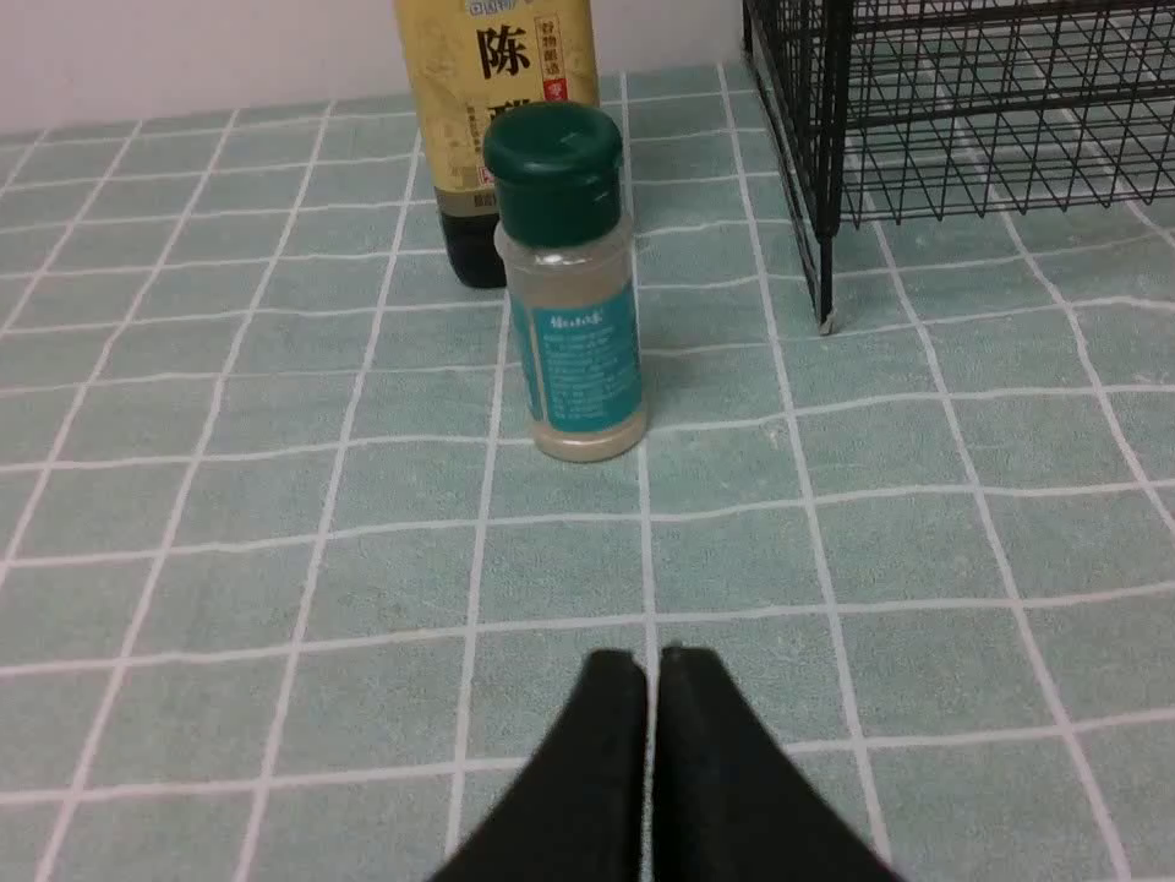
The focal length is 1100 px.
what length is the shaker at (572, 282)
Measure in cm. 10.8 centimeters.
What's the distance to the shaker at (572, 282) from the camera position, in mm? 299 millimeters.
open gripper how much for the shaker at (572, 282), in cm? 3.5 centimeters.
